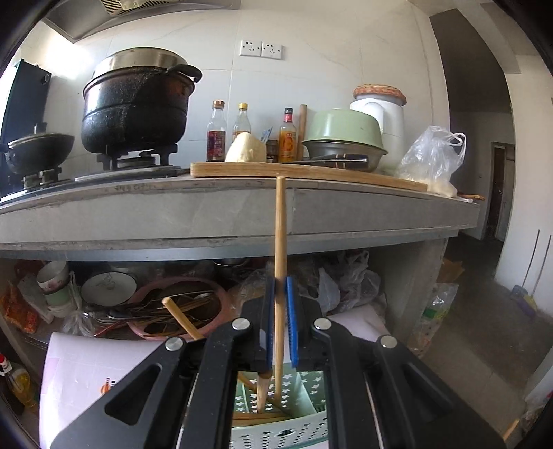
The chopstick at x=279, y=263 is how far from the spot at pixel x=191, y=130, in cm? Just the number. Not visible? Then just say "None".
73.6

